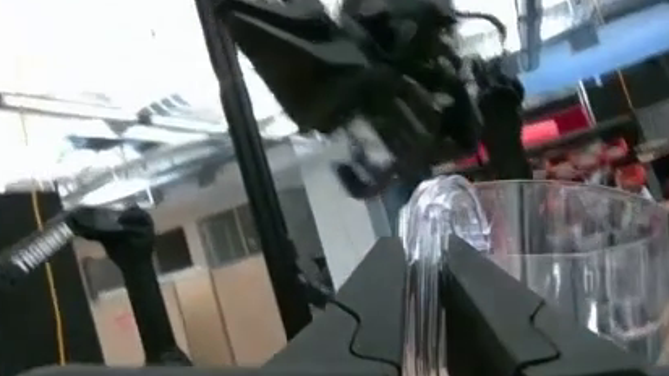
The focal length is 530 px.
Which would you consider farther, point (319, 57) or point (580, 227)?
point (319, 57)

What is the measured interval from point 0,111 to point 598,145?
3247 mm

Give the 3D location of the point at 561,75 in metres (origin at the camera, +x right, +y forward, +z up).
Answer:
(1.803, 4.011, 0.894)

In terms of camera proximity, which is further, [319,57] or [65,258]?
[65,258]

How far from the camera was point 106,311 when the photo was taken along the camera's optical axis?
3182 mm

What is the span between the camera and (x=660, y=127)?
3553 millimetres

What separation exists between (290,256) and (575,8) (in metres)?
4.077

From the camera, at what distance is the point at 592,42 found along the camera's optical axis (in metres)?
3.951

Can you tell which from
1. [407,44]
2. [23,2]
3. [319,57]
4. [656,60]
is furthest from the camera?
[656,60]

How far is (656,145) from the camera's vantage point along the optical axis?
138.87 inches

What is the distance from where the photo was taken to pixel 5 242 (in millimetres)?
2340

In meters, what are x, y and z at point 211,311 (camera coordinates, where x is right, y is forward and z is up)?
(-0.921, 4.041, -0.931)

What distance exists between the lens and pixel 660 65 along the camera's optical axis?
146.54 inches

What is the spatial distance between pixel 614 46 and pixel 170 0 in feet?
10.799

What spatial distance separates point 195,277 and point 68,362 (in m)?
1.600

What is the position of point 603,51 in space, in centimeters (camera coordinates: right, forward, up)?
(210.3, 391.2, 107.0)

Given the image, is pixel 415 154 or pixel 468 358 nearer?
pixel 468 358

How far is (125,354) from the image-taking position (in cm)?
317.8

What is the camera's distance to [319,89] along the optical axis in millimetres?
297

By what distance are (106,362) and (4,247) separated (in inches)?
41.79

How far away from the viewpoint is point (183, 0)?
3532 mm

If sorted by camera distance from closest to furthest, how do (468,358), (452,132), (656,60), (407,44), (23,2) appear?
(468,358), (407,44), (452,132), (23,2), (656,60)

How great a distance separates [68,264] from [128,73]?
191.9cm
